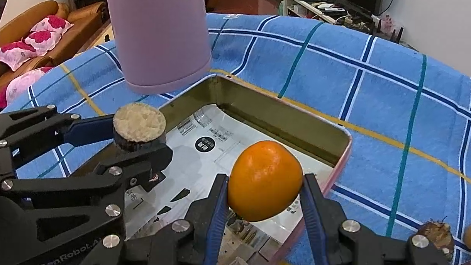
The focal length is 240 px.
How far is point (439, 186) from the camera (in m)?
0.178
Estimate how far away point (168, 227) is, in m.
0.073
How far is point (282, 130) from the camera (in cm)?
21.8
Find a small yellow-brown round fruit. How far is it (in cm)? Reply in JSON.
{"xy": [265, 180], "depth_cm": 10.0}
